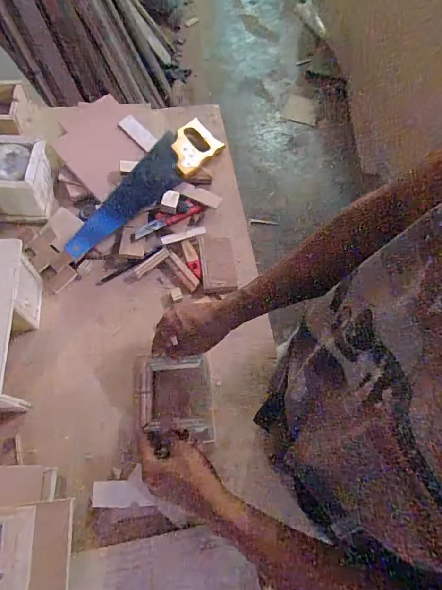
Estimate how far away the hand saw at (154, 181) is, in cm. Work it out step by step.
Edges: (64, 251), (207, 130)
True size ≈ 35.4 cm
Apparent size = √((207 - 64)² + (251 - 130)²) = 187 px
Focal length ≈ 380 px
Distance from the camera = focal length × true size / apparent size = 380 × 35.4 / 187 = 71.9 cm
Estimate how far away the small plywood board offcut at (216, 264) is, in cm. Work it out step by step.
Edges: (215, 236), (220, 294)
True size ≈ 10.3 cm
Apparent size = √((220 - 215)² + (294 - 236)²) = 58 px
Distance from the camera = focal length × true size / apparent size = 380 × 10.3 / 58 = 67.5 cm
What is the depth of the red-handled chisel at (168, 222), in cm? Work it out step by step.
Edges: (132, 237), (203, 206)
True size ≈ 14.3 cm
Apparent size = √((203 - 132)² + (237 - 206)²) = 77 px
Distance from the camera = focal length × true size / apparent size = 380 × 14.3 / 77 = 70.6 cm
